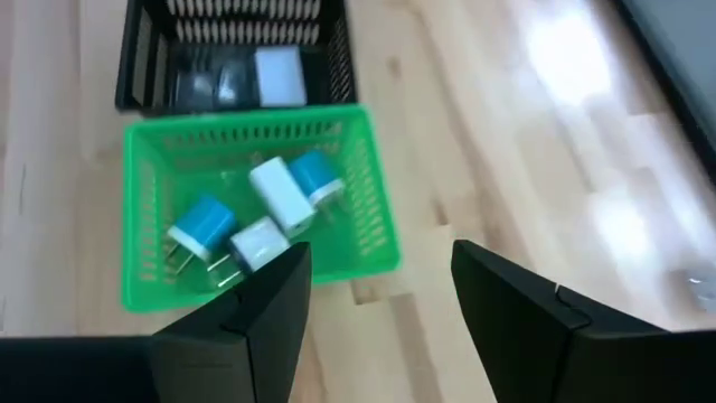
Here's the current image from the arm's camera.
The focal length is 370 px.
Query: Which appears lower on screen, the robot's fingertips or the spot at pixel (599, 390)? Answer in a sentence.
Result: The spot at pixel (599, 390) is lower in the frame.
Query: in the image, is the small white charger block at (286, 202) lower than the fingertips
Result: No.
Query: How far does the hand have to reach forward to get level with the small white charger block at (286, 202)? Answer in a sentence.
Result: Measured along the approach axis, the fingertips are short of the small white charger block at (286, 202) by 0.127 metres.
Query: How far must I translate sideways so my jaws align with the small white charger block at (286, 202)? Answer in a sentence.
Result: To line the gripper up with the small white charger block at (286, 202), it needs to move 0.056 metres left.
